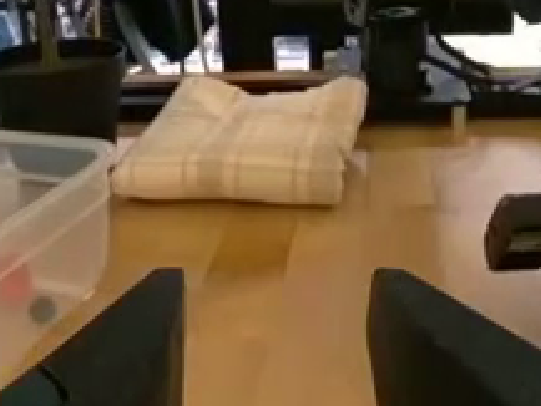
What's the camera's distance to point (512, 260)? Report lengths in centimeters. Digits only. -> 42.7
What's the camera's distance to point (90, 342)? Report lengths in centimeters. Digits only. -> 8.0
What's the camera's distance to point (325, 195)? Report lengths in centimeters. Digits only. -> 57.0
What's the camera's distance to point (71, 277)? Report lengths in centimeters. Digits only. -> 44.8
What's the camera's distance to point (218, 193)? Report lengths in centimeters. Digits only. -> 58.1
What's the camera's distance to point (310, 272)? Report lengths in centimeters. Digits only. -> 49.8
